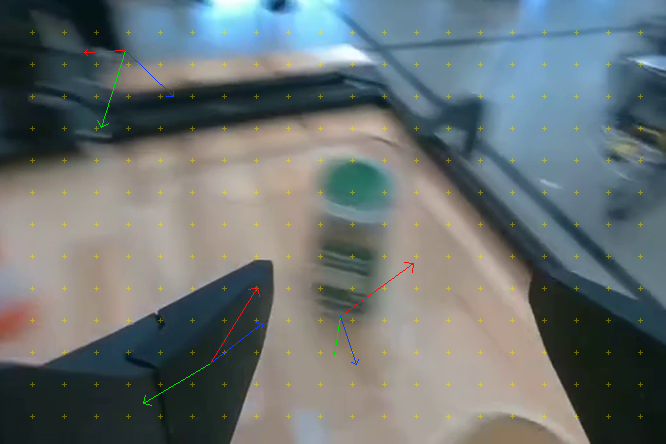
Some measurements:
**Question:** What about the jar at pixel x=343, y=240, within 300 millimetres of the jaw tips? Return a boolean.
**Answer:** True

